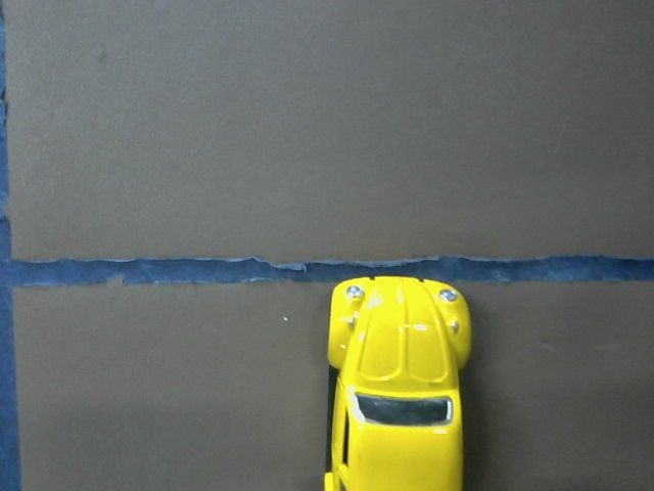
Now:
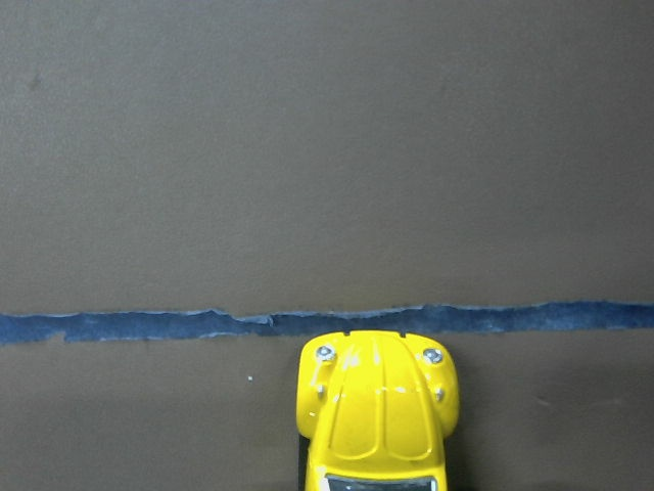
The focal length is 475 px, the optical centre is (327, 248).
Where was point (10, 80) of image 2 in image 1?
[80, 54]
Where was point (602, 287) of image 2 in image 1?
[598, 243]
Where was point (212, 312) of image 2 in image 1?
[252, 259]
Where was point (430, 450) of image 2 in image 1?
[446, 374]
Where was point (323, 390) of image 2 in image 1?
[353, 321]
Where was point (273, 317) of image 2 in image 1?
[306, 265]
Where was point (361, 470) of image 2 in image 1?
[386, 389]
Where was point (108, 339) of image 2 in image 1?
[161, 282]
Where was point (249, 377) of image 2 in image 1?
[285, 318]
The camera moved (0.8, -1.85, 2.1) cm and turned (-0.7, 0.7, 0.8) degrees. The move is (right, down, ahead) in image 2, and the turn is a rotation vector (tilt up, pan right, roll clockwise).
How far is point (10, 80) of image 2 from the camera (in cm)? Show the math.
Match in image 1: (80, 54)
Lens distortion: small
Without the rotation = (80, 54) rotated by (0.7, -0.7, -0.8) degrees = (69, 49)
Parallax in x = 69 - 10 = 59 px
Pixels from centre = 69 - 327 = -258 px
Depth = (focal length · move right - pixels from centre · move ahead) / parallax = (475 · 0.8 - (-258) · 2.1) / 59 = (380 - (-541.8)) / 59 = 921.8 / 59 = 15.6 cm
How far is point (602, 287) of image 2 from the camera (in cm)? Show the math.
Match in image 1: (598, 243)
Lens distortion: small
Without the rotation = (598, 243) rotated by (0.7, -0.7, -0.8) degrees = (590, 234)
Parallax in y = 234 - 287 = -53 px
Pixels from centre = 234 - 248 = -14 px
Depth = (focal length · move down - pixels from centre · move ahead) / parallax = (475 · (-1.85) - (-14) · 2.1) / (-53) = (-878.75 - (-29.4)) / (-53) = -849.35 / (-53) = 16.0 cm
